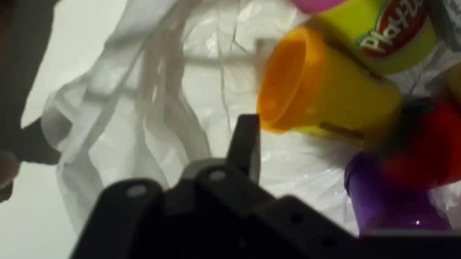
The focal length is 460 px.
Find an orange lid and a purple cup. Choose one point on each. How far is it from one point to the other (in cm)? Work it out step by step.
Orange lid: pixel (294, 65), depth ≈ 20.8 cm
Purple cup: pixel (393, 206), depth ≈ 21.6 cm
Gap in the image plane ≈ 8.2 cm
Depth gap = 21.6 − 20.8 = 0.8 cm
Total distance = √(gap in the image plane² + depth gap²) = √(8.2² + 0.8²) = 8.2 cm
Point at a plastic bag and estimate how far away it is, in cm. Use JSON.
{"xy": [137, 119], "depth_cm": 19.4}
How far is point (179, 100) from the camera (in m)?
0.23
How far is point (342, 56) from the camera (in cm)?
20.1
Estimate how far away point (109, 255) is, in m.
0.09
